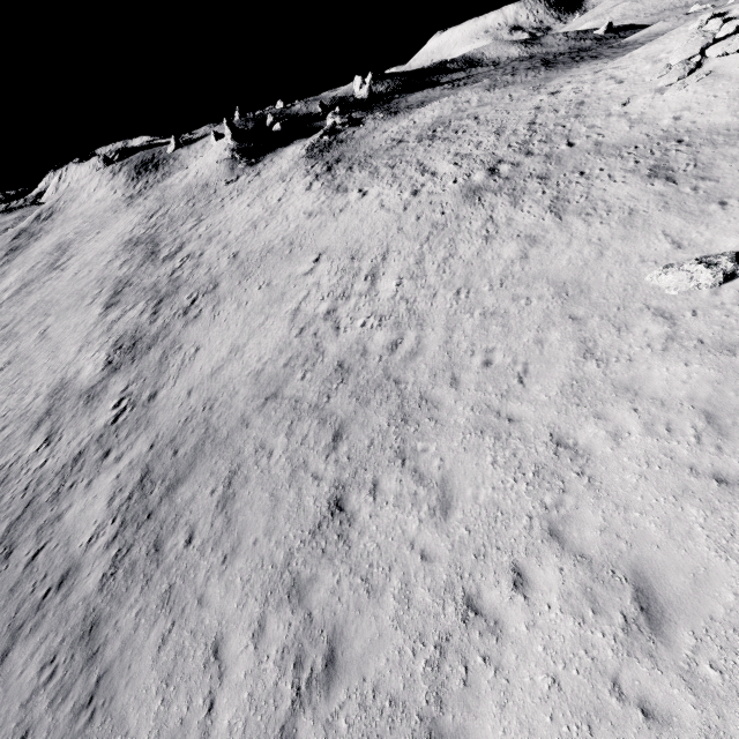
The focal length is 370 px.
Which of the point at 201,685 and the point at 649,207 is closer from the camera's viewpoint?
the point at 201,685

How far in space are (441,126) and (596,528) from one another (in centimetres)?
3398

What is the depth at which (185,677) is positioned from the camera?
8156 mm

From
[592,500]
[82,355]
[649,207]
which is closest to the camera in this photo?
[592,500]

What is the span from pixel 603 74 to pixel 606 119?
8.75 metres

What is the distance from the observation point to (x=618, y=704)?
18.0 feet

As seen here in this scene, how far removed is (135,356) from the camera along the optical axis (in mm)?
20500

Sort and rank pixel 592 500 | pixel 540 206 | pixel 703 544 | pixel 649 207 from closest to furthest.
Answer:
pixel 703 544 → pixel 592 500 → pixel 649 207 → pixel 540 206

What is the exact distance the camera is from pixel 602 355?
399 inches

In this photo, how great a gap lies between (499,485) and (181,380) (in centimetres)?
1486

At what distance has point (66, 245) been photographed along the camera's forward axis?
167ft

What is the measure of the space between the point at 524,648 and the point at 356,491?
5.13m

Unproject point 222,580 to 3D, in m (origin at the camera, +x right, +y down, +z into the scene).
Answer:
(-3.82, 5.47, 9.59)

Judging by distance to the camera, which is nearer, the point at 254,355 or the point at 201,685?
the point at 201,685

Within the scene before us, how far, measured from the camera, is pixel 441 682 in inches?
260

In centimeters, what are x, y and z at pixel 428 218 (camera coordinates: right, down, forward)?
(321, -814, 1997)

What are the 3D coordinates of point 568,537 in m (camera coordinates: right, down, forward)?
(3.98, 3.36, 7.38)

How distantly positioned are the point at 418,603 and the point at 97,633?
849cm

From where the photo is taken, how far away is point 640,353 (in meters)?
9.65

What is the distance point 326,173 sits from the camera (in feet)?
110

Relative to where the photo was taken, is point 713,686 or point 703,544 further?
point 703,544

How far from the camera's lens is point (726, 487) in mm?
6789

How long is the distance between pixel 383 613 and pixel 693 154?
768 inches
